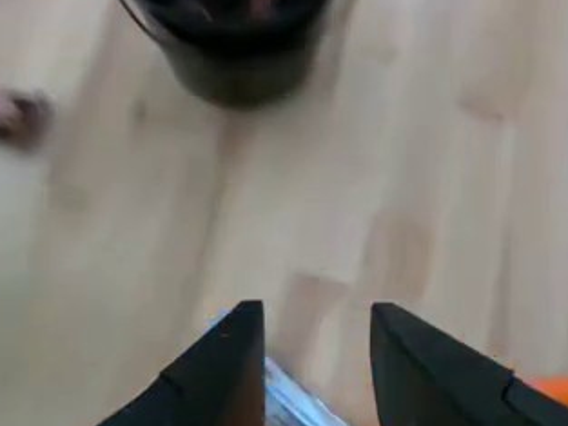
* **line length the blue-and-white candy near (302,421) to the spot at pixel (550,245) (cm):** 19.6
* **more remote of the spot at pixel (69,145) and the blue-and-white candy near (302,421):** spot at pixel (69,145)
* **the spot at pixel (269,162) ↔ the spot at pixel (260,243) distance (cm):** 5.8
